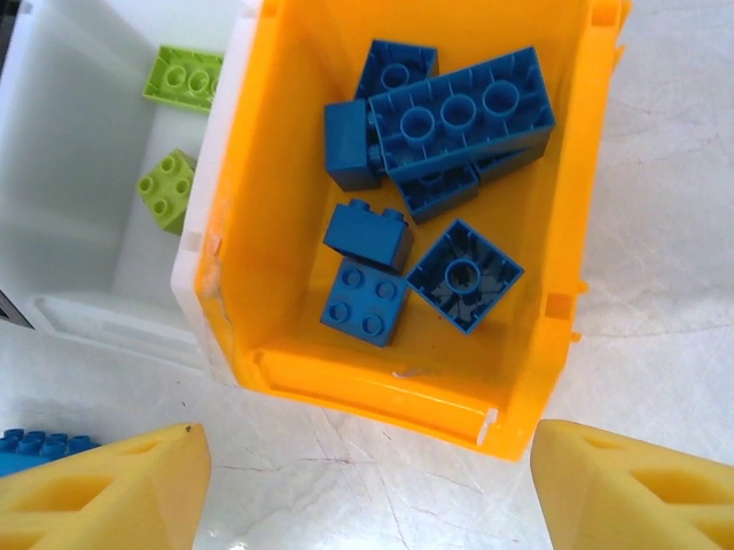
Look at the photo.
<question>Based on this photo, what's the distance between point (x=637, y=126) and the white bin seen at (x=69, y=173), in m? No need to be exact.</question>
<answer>0.26</answer>
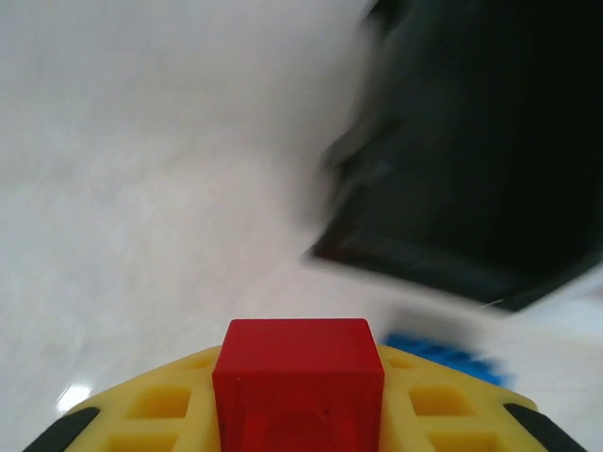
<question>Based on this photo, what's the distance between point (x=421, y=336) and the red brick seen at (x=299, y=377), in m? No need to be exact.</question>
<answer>0.18</answer>
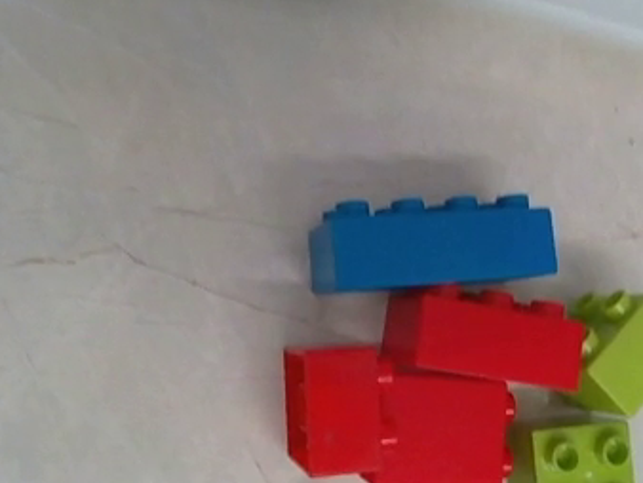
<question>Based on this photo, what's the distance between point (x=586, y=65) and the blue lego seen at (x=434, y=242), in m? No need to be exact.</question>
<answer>0.10</answer>
